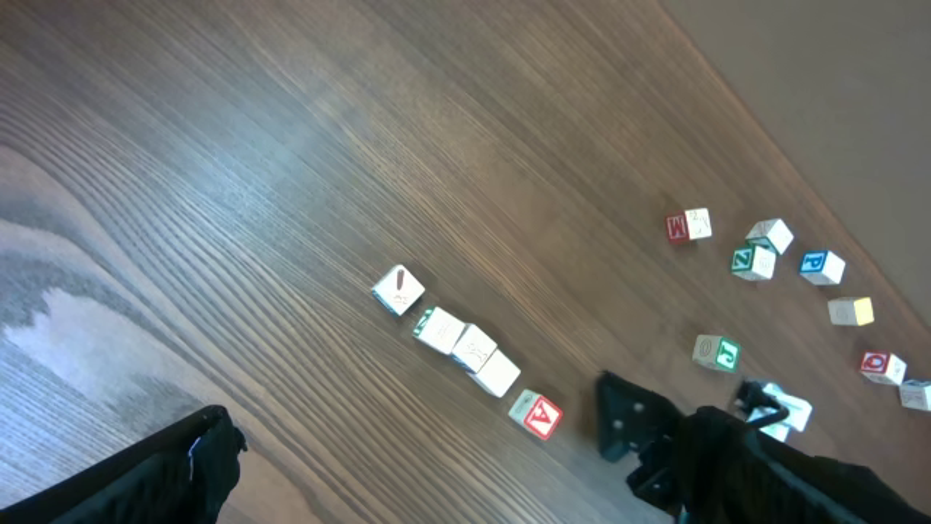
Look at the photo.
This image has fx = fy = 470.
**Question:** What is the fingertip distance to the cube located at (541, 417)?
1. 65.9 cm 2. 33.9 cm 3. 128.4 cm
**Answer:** 2

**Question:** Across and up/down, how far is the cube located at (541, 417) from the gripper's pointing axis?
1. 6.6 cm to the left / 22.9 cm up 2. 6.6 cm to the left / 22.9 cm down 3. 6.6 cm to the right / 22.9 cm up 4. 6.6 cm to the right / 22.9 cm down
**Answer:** 4

